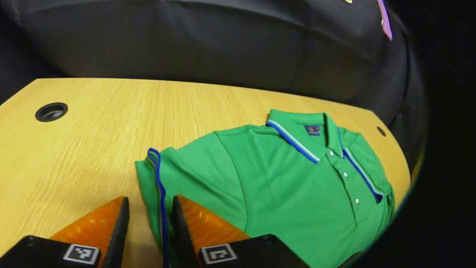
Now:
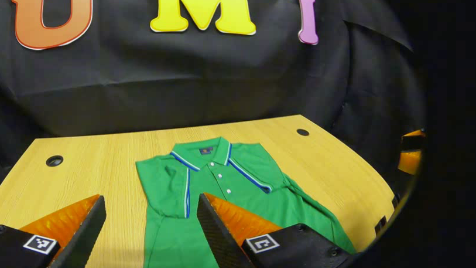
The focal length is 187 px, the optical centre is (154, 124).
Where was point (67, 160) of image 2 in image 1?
[73, 113]
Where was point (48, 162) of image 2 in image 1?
[43, 113]
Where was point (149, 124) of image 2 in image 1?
[220, 76]
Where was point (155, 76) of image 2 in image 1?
[243, 6]
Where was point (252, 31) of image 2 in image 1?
[349, 0]
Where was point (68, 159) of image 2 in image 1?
[77, 110]
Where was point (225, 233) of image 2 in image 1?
on the gripper
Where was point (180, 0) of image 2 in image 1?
out of view
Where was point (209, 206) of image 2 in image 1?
on the gripper
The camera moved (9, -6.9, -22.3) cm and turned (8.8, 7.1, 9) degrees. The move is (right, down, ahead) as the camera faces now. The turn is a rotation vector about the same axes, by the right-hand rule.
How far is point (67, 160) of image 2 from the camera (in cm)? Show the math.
In image 1: (73, 113)
Lens distortion: too large to triangulate
Depth: about 45.2 cm
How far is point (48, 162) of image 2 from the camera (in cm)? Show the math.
In image 1: (43, 113)
Lens distortion: too large to triangulate
Depth: about 43.8 cm
